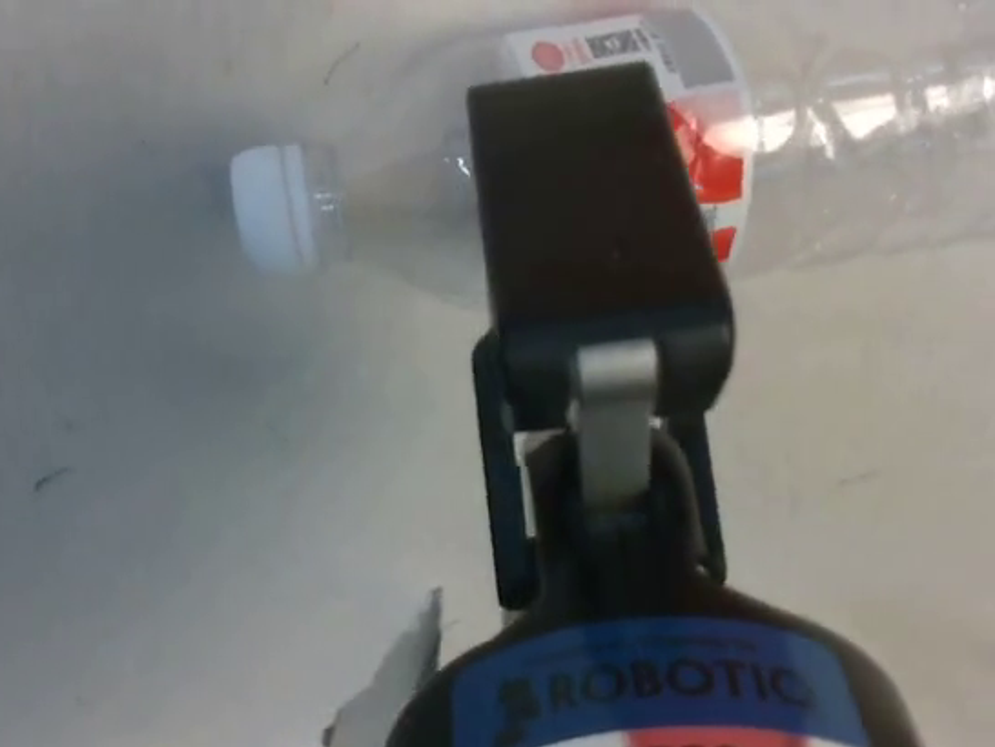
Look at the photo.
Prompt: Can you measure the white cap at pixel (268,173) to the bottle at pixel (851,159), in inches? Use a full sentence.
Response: The distance separating the white cap at pixel (268,173) and the bottle at pixel (851,159) is roughly 5.6 in.

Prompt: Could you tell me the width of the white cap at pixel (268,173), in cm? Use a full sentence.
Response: The width of the white cap at pixel (268,173) is 1.9 cm.

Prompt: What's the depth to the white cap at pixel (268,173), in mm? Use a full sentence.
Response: From where the picture was taken, the white cap at pixel (268,173) is about 271 mm away.

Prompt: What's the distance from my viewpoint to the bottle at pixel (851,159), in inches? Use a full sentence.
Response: The distance from the camera to the bottle at pixel (851,159) is 10.7 in.

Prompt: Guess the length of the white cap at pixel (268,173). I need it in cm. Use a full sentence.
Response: The actual length of the white cap at pixel (268,173) is close to 3.1 cm.

